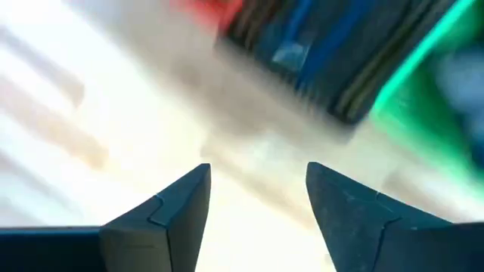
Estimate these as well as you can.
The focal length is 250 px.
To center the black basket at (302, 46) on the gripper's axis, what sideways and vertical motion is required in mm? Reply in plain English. Aiming the tool tip at the black basket at (302, 46) without moving forward requires 38 millimetres to the right and 54 millimetres up.
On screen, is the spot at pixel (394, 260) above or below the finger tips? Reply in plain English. The spot at pixel (394, 260) appears below the finger tips in the shot.
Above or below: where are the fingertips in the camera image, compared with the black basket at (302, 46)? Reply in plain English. In the camera image, the fingertips are below the black basket at (302, 46).
